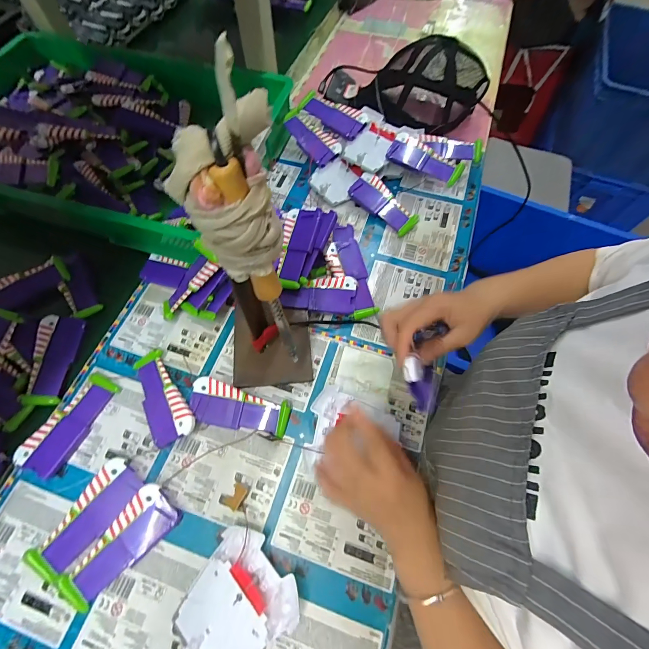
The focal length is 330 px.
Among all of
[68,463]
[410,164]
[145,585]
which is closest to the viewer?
[145,585]

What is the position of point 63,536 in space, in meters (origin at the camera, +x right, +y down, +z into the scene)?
(-0.269, 0.219, 0.343)

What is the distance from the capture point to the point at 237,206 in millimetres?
199

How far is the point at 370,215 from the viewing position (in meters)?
0.535

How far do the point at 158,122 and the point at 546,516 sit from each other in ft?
2.366

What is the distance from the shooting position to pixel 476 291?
0.345 metres

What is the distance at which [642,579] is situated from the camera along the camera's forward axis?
0.515 ft

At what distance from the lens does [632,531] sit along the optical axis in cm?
16.7

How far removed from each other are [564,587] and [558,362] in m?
0.143

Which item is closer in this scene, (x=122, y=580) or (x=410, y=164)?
(x=122, y=580)

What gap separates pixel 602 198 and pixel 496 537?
1533 millimetres

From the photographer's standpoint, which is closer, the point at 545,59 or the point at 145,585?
the point at 145,585

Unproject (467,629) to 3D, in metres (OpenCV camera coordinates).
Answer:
(0.116, 0.247, 0.270)

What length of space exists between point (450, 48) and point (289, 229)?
42.0 cm

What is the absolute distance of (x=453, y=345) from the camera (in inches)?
12.50

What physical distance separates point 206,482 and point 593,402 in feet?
1.227

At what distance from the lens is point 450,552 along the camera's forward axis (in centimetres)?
25.1

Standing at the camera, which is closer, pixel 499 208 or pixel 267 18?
pixel 267 18

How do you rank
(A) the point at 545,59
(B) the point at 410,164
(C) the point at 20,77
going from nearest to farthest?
(B) the point at 410,164 < (C) the point at 20,77 < (A) the point at 545,59

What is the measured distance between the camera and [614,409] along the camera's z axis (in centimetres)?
20.3

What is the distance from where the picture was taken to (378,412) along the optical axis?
406 mm

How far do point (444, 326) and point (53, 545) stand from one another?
0.452m

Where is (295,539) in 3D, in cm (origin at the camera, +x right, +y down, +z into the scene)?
(-3.1, 23.3, 35.9)
